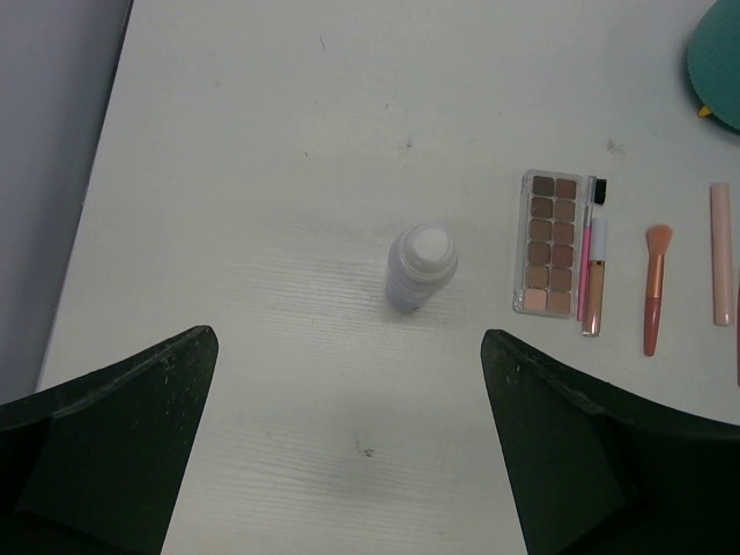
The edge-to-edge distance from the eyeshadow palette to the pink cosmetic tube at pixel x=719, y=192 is 0.11 m.
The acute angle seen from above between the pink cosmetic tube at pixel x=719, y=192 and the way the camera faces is 0°.
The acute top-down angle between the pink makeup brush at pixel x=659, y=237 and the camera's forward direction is 4°.
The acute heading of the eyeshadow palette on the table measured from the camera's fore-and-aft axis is 3°.
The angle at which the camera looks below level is 79°.
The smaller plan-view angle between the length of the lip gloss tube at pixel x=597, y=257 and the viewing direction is 4°.
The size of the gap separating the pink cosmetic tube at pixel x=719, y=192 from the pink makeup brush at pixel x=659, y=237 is 0.04 m.
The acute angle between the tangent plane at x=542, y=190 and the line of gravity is 88°.
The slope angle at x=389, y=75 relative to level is 0°.
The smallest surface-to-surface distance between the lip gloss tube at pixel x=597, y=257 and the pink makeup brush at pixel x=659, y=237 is 0.04 m.
